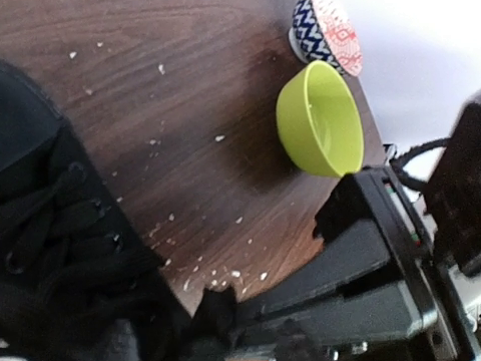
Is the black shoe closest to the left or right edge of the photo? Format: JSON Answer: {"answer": "left"}
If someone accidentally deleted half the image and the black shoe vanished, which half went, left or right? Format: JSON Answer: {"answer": "left"}
